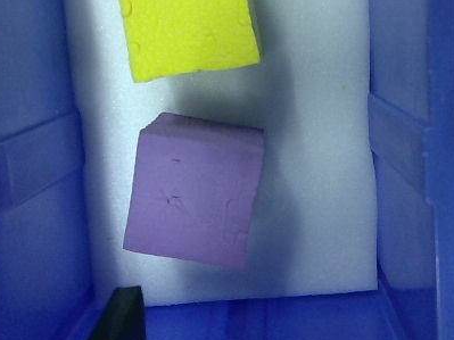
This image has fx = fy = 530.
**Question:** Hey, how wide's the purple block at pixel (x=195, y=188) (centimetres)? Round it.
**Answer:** Looks like 6 centimetres.

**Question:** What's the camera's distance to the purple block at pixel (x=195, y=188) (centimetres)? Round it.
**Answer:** It's 25 centimetres away.

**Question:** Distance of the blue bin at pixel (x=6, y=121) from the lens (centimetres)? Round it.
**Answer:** Close to 23 centimetres.

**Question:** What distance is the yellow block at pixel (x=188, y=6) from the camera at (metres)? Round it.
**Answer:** Roughly 0.23 metres from the viewpoint.

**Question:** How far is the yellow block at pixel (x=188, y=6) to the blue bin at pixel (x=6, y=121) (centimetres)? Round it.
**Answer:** Approximately 9 centimetres.

